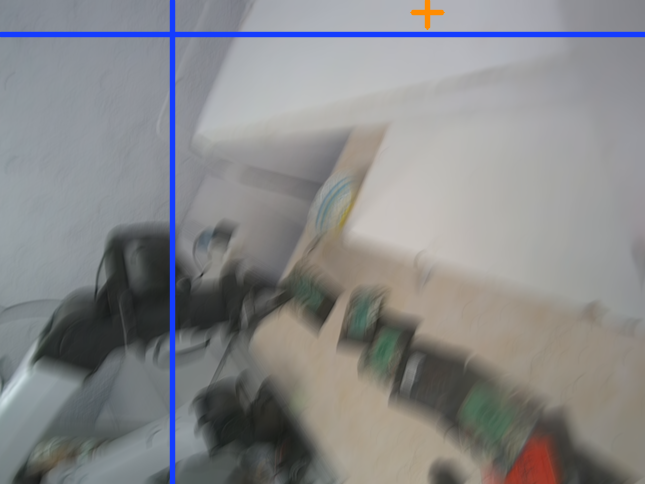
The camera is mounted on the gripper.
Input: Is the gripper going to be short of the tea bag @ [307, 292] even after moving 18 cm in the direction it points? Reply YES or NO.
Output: YES.
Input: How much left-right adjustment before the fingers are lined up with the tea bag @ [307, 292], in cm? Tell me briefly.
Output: Approximately 6.1 cm to the left.
